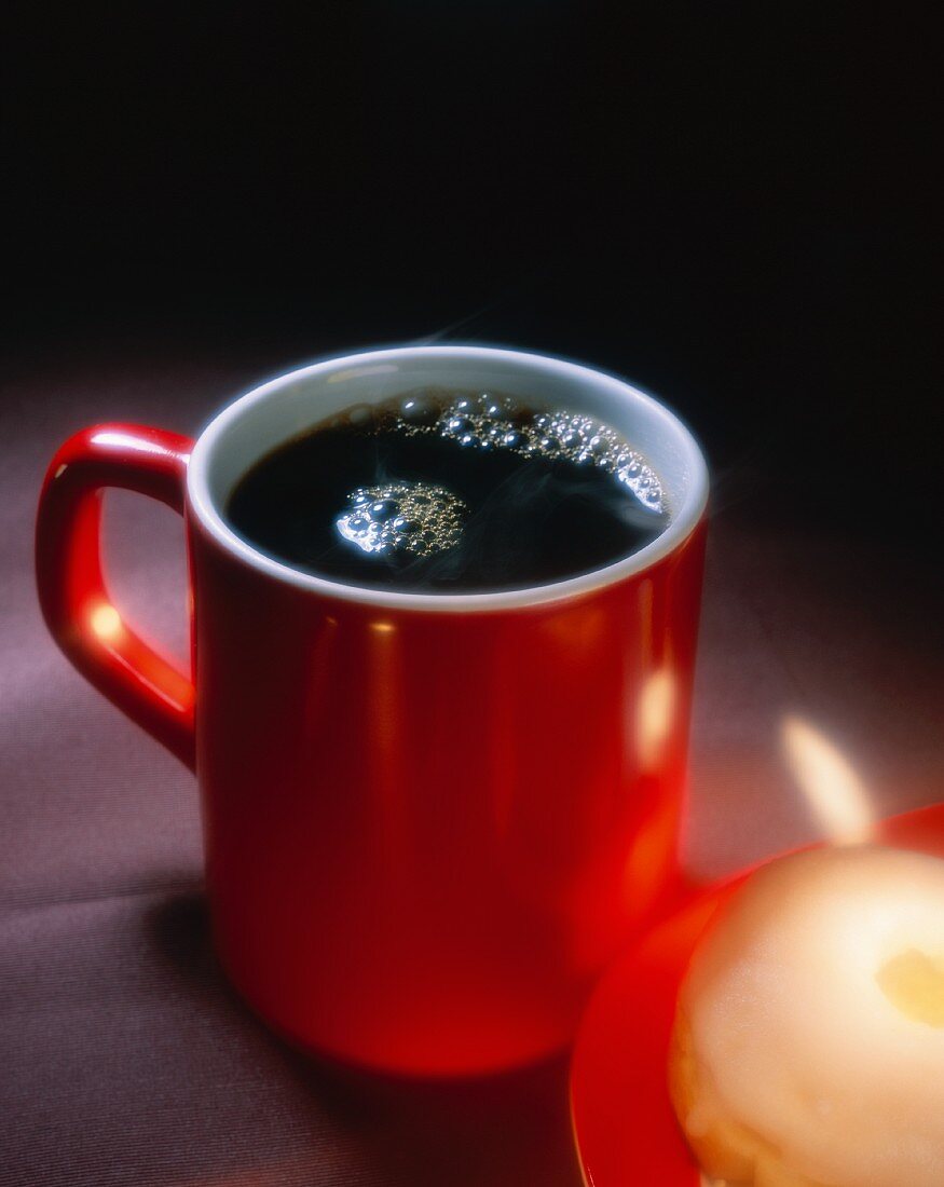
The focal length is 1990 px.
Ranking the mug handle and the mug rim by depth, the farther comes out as the mug handle.
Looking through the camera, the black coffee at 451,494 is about 32.6 cm away.
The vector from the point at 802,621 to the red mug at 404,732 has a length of 16.3 cm.
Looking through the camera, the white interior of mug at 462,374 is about 33.6 cm away.
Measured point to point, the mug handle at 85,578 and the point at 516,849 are 9.2 cm apart.
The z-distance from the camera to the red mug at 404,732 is 28.4 cm.
